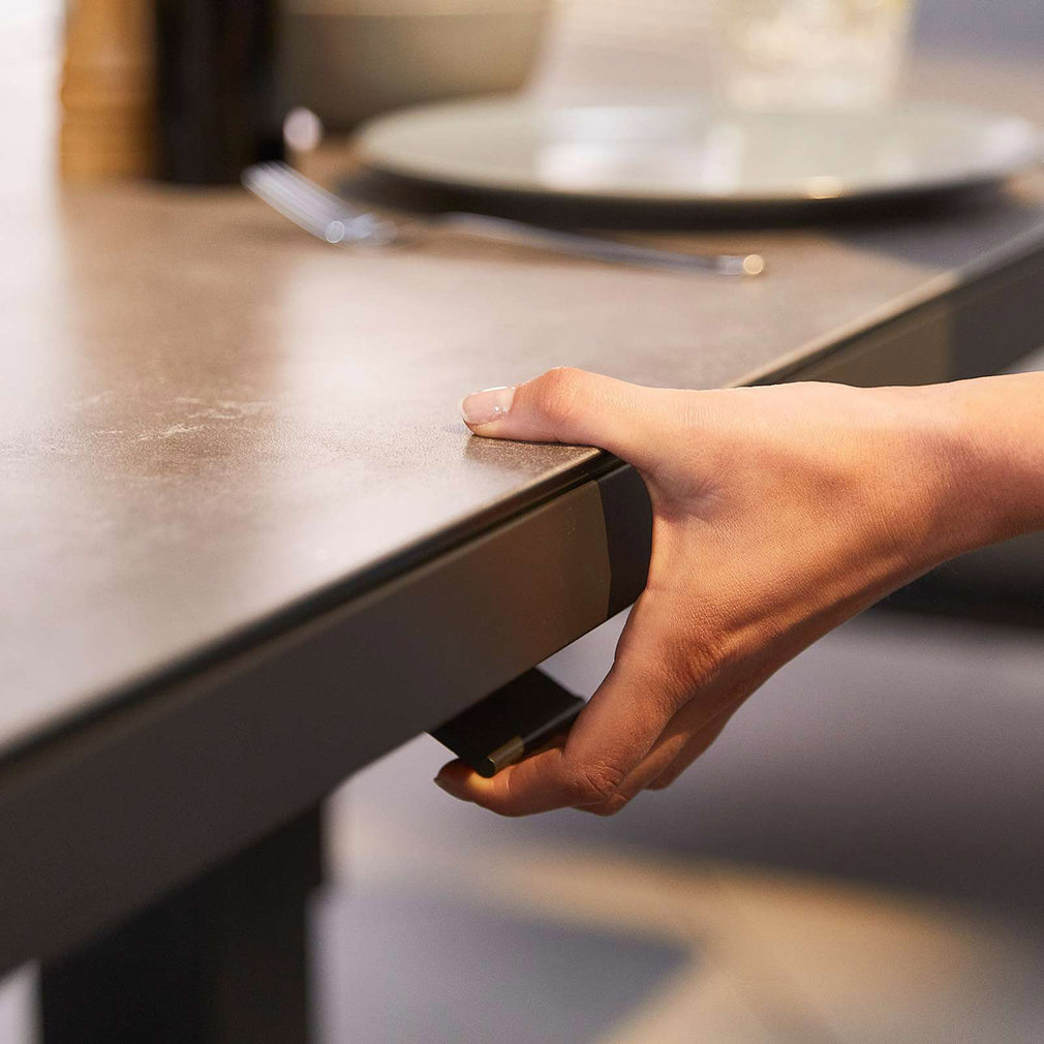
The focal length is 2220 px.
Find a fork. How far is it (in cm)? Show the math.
Location: (485, 225)
Opposite edges: (242, 180), (760, 272)
Size in pixels = √((760 − 242)² + (272 − 180)²) = 526 px
Real size ≈ 18.0 cm
Distance from the camera = focal length × real size ÷ size in pixels = 2220 × 18.0 ÷ 526 = 76.0 cm
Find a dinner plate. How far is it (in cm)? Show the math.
Location: (699, 149)
Opposite edges: (359, 144), (1038, 154)
Size in pixels = √((1038 − 359)² + (154 − 144)²) = 679 px
Real size ≈ 27.0 cm
Distance from the camera = focal length × real size ÷ size in pixels = 2220 × 27.0 ÷ 679 = 88.3 cm
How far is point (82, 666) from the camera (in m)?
0.421
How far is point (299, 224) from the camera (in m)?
0.788
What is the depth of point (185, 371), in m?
0.593
